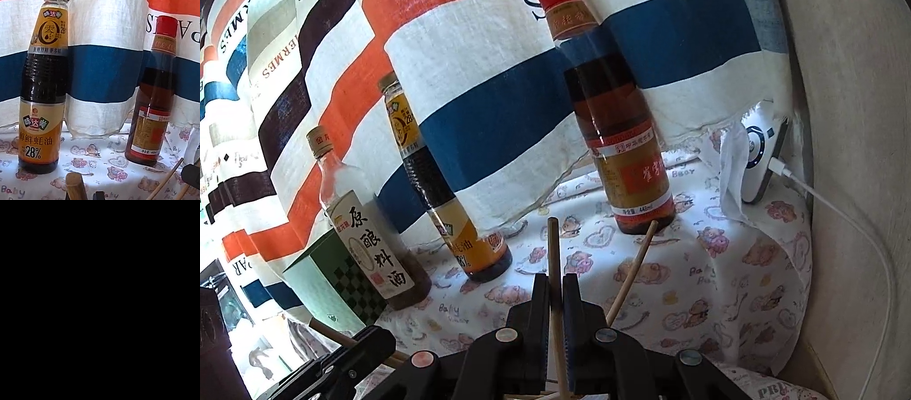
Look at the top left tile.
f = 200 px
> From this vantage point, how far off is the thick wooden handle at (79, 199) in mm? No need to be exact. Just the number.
88
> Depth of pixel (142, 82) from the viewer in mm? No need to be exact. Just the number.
318
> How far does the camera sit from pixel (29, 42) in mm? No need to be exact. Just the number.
241
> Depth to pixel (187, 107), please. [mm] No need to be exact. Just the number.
311
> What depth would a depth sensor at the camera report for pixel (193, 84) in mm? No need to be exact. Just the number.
302
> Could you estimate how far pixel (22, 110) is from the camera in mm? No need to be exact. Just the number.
234
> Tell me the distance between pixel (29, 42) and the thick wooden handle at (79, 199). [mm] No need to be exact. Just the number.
214
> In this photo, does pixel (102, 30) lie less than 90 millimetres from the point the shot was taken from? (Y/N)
N.
